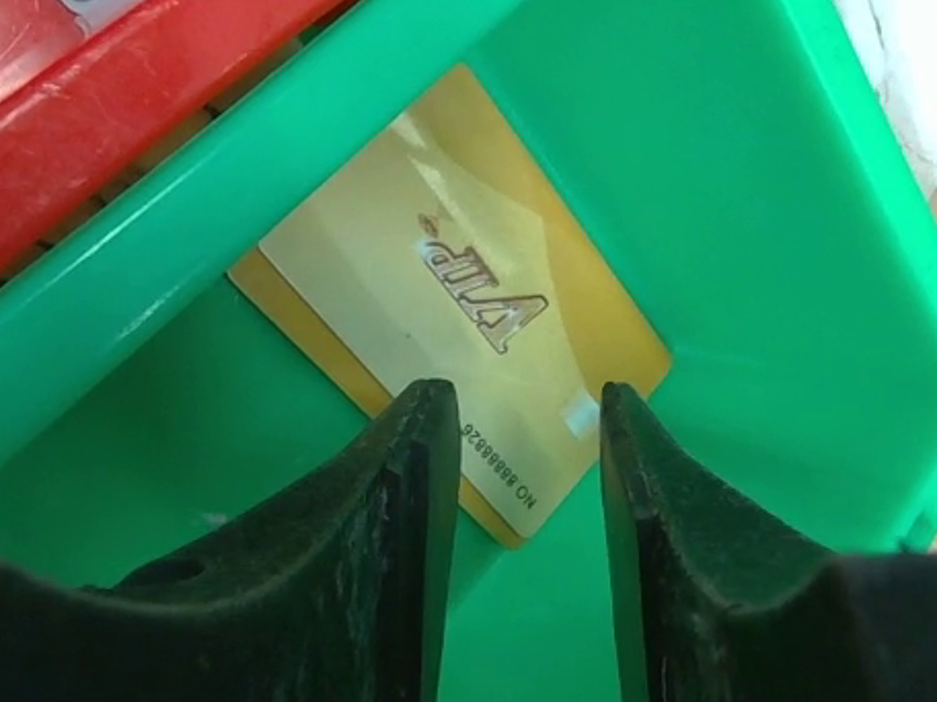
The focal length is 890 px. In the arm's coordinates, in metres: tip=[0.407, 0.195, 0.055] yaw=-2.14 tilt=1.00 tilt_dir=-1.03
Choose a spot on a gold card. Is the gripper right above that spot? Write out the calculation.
Gold card: at (428, 271)
Going straight down, the gripper lands at: (434, 379)
Gap right in the image ≈ -0.002 m
Gap up in the image ≈ 0.021 m
Image right, in the arm's axes = (cos(yaw), sin(yaw)) = (cos(-2.14), sin(-2.14)) = (-0.539, -0.842)
Image up, in the arm's axes = (-sin(yaw), cos(yaw)) = (0.842, -0.539)
Move = gap right × image right + gap up × image up = -0.002 × (-0.539, -0.842) + 0.021 × (0.842, -0.539) = (0.019, -0.010) m
Goal = tip + move = (0.407, 0.195) + (0.019, -0.010) = (0.426, 0.185) m
Distance to move = √(0.019² + (-0.010)²) = 0.021 m
Lined up (within 0.02 m)? 0.021 ≥ 0.02, so no
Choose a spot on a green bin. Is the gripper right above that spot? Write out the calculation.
Green bin: at (114, 409)
Going straight down, the gripper lands at: (434, 379)
Gap right in the image ≈ -0.057 m
Gap up in the image ≈ -0.001 m
Image right, in the arm's axes = (cos(yaw), sin(yaw)) = (cos(-2.14), sin(-2.14)) = (-0.539, -0.842)
Image up, in the arm's axes = (-sin(yaw), cos(yaw)) = (0.842, -0.539)
Move = gap right × image right + gap up × image up = -0.057 × (-0.539, -0.842) + (-0.001) × (0.842, -0.539) = (0.030, 0.049) m
Goal = tip + move = (0.407, 0.195) + (0.030, 0.049) = (0.437, 0.244) m
Distance to move = √(0.030² + 0.049²) = 0.057 m
Lined up (within 0.02 m)? 0.057 ≥ 0.02, so no
